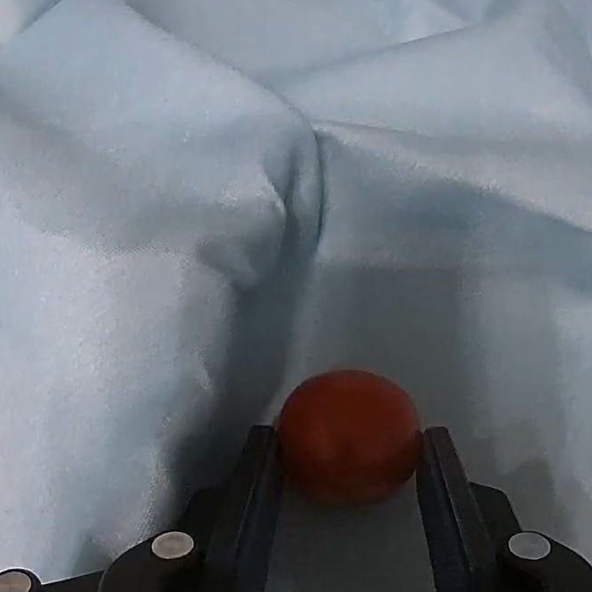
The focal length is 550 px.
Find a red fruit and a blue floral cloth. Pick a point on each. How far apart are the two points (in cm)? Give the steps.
Red fruit: pixel (348, 428), depth ≈ 10.8 cm
Blue floral cloth: pixel (412, 85), depth ≈ 16.4 cm
Gap in the image plane ≈ 9.6 cm
Depth gap = 16.4 - 10.8 = 5.6 cm
Straight-line distance = √(gap in the image plane² + depth gap²) = √(9.6² + 5.6²) = 11.1 cm
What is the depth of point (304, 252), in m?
0.15
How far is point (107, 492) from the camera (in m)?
0.09
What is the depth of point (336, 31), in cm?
19.8
